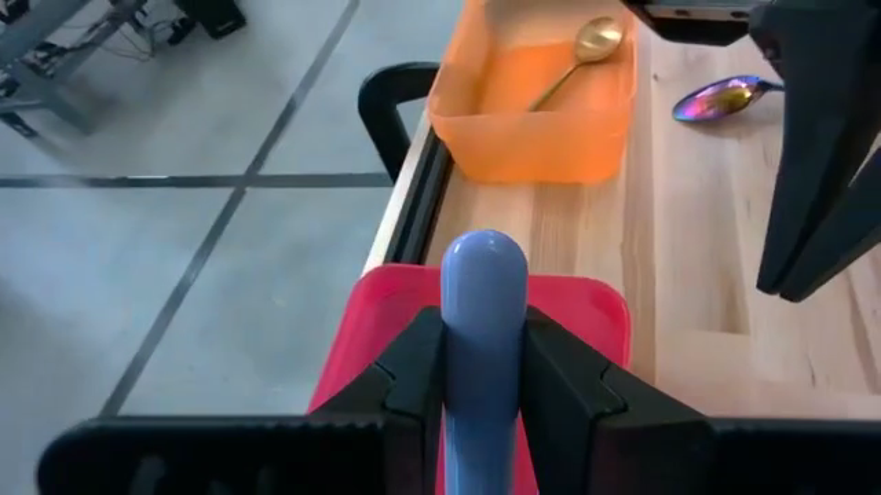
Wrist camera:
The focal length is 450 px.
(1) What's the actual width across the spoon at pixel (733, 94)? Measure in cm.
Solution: about 2.3 cm
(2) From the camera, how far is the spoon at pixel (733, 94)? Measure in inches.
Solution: about 11.5 in
